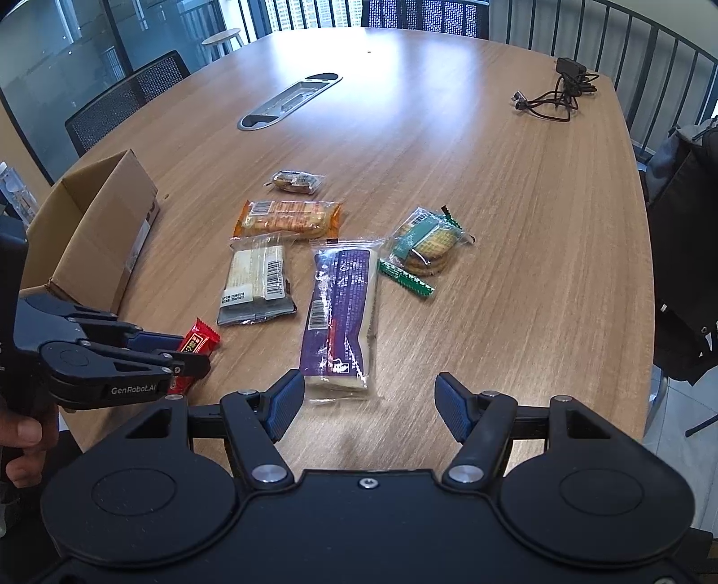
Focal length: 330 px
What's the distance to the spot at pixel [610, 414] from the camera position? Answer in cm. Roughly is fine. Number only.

20

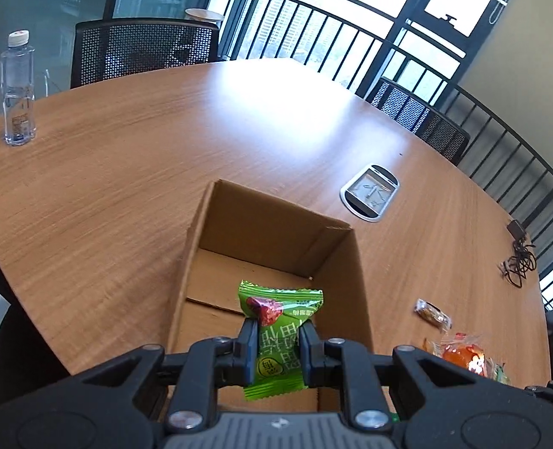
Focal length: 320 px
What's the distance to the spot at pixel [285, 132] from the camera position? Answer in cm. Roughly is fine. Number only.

67

